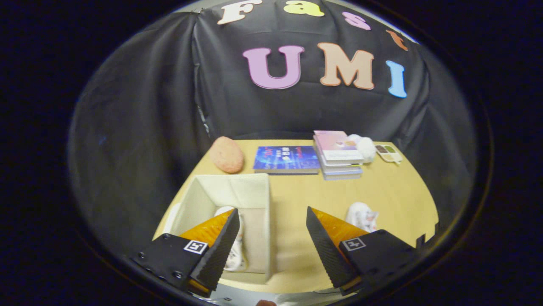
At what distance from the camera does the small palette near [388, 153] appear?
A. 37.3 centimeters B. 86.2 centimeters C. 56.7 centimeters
C
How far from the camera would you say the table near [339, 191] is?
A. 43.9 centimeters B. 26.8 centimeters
A
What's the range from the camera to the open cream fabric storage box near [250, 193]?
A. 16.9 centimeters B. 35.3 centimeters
B
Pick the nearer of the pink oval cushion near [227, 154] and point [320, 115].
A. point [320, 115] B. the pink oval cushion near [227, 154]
B
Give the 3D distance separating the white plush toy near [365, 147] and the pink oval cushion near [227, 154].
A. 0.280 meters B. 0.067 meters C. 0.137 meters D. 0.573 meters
D
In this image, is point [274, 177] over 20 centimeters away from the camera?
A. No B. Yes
B
